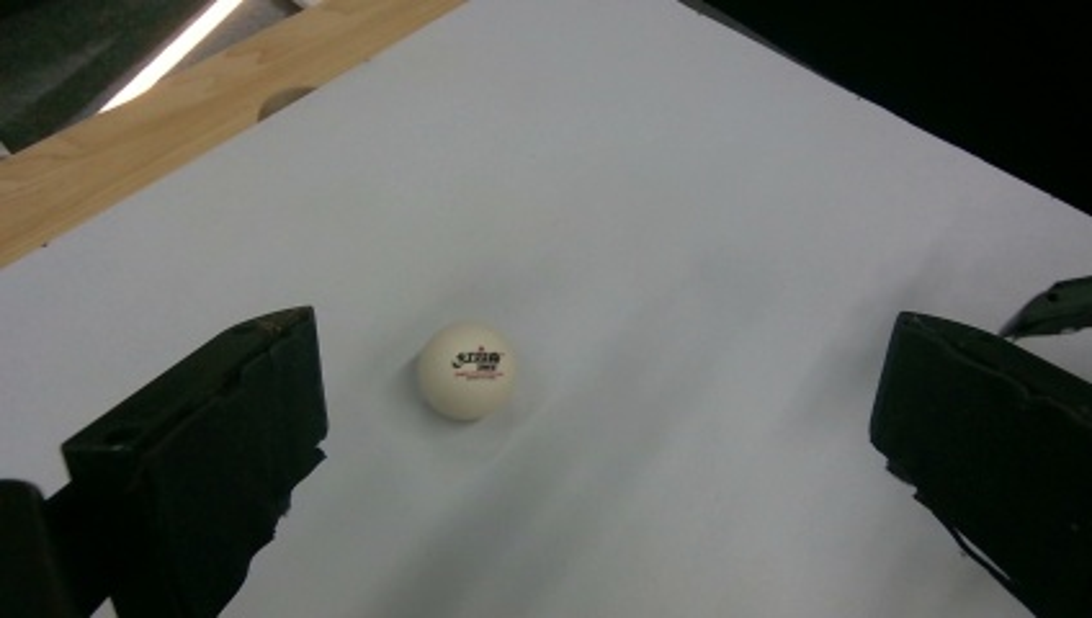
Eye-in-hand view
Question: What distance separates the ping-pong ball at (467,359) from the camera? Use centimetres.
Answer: 21.3 cm

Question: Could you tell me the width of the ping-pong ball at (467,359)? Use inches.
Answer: 1.5 in

